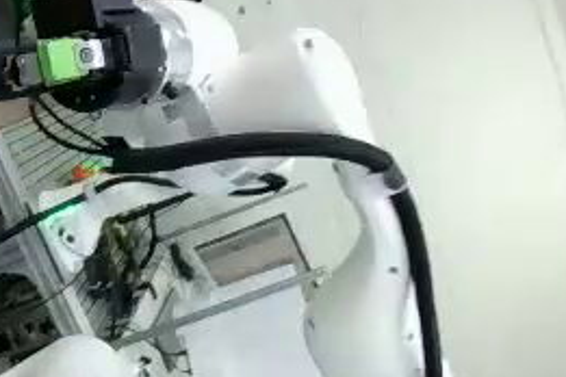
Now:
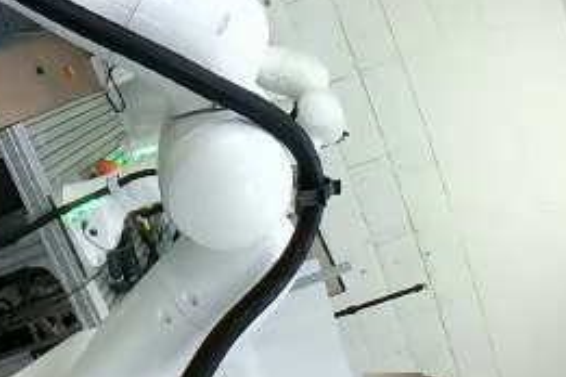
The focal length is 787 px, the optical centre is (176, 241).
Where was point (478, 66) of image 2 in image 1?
[451, 72]
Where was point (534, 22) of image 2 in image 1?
[507, 29]
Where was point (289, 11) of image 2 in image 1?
[262, 20]
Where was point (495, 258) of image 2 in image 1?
[470, 263]
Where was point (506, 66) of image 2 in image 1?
[479, 72]
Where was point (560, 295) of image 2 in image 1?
[535, 299]
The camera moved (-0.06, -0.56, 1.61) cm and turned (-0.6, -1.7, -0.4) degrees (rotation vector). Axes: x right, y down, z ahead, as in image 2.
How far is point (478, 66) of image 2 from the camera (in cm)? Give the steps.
Match in image 1: (451, 72)
Lens distortion: too large to triangulate
Estimated depth ≈ 308.1 cm
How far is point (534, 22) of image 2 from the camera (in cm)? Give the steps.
Match in image 1: (507, 29)
Lens distortion: too large to triangulate
Estimated depth ≈ 295.5 cm
